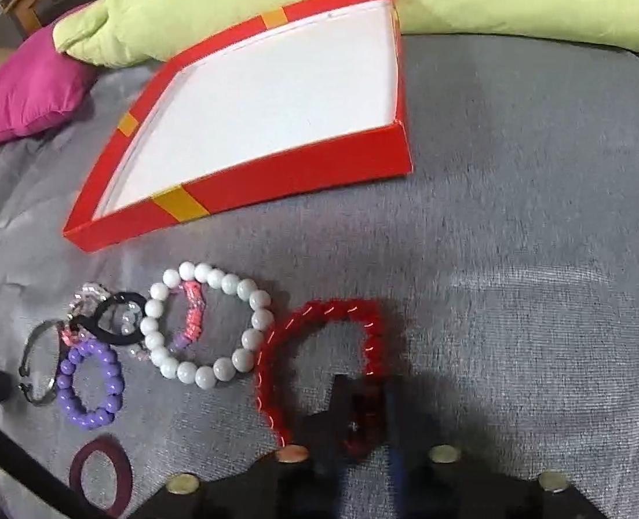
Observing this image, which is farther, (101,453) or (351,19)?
(351,19)

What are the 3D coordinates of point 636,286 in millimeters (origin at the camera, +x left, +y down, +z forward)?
(-141, 8, 112)

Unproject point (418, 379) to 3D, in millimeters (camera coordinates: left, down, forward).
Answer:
(-36, 44, 122)

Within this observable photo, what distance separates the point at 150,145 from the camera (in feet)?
0.96

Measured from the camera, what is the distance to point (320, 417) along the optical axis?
0.314ft

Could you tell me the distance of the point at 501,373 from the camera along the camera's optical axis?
11.4cm

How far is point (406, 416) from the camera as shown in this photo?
9.3 centimetres

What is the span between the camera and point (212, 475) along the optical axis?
0.12 meters

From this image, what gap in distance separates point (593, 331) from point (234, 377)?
15.2cm

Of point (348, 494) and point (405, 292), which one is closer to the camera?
point (348, 494)

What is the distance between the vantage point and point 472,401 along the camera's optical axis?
0.11 meters

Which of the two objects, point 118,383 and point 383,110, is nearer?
point 118,383

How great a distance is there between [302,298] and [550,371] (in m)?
0.11

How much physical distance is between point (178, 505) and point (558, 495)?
0.08 metres

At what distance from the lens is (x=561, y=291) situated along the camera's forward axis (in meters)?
0.12

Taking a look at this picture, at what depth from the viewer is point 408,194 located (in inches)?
6.84

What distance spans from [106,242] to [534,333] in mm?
265

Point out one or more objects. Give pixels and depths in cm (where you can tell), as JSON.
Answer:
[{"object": "translucent red bead bracelet", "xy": [299, 342]}, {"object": "white-lined red box", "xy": [299, 174], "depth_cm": 17.6}]
